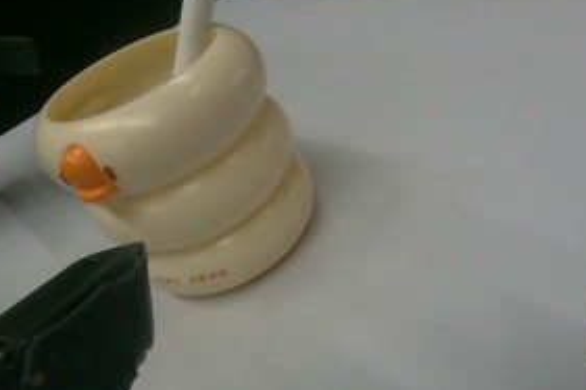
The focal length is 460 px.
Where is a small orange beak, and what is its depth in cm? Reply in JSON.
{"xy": [86, 174], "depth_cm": 15.8}
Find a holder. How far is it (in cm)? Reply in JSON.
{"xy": [180, 163], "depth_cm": 16.5}
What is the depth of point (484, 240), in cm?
19.4
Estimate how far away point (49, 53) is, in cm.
55.6
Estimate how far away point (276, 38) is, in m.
0.454
